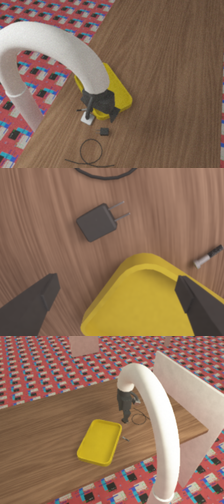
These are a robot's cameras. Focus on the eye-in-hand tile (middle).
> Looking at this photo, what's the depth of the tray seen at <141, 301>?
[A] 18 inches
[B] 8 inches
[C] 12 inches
[B]
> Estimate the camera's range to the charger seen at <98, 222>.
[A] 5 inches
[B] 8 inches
[A]
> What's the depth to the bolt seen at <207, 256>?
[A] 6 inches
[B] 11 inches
[A]
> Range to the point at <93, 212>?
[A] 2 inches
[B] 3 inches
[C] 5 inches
[C]
